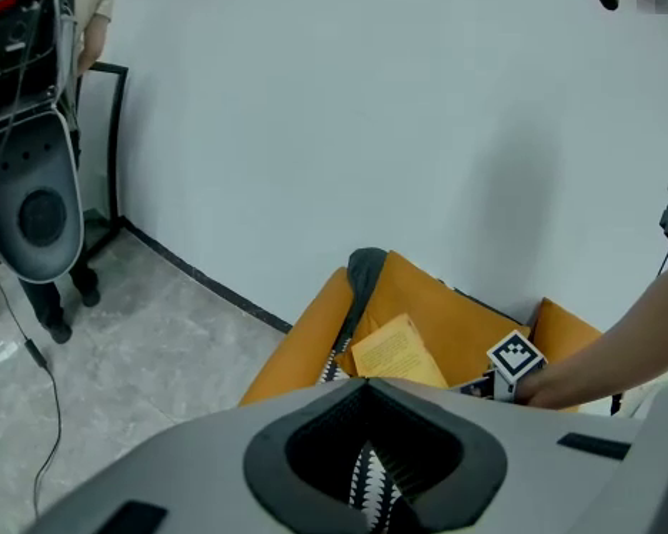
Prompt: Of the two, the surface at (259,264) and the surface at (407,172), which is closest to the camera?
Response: surface at (407,172)

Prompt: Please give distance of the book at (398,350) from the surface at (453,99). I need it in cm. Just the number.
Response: 68.5

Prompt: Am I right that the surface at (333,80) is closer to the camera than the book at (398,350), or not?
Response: No.

